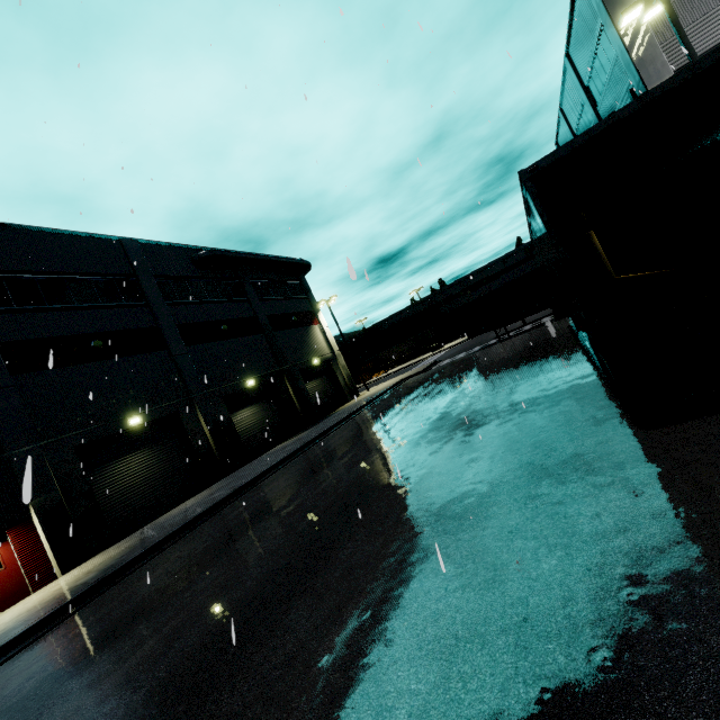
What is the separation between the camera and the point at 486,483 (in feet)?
18.6

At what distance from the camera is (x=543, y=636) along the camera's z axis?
2762 mm

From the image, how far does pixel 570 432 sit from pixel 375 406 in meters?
17.0

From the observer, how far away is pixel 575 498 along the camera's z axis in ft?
13.9

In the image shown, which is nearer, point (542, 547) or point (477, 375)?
point (542, 547)

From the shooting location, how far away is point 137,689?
4.54 m

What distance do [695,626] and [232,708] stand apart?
3.98 meters

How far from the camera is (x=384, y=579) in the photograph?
4.41 m

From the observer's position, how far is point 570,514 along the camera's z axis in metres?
4.00

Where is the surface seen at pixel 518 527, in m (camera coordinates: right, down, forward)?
(1.85, 1.96, 4.21)

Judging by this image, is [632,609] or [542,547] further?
[542,547]

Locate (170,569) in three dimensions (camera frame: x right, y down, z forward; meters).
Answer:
(-4.65, 5.15, 8.83)

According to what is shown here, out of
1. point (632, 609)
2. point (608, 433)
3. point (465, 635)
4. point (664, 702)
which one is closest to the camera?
point (664, 702)

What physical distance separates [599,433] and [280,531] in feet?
21.2

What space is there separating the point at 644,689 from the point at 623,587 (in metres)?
0.82

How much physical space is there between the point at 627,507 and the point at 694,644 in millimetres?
1608

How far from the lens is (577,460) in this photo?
5062 millimetres

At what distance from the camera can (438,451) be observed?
8.28 metres

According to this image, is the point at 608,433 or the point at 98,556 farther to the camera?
the point at 98,556

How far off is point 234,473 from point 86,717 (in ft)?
52.9

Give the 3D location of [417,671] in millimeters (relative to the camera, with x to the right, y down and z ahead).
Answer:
(477, 2562, 2965)

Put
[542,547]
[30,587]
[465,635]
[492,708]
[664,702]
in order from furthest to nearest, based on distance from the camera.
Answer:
[30,587] → [542,547] → [465,635] → [492,708] → [664,702]

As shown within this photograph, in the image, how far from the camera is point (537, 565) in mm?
3498
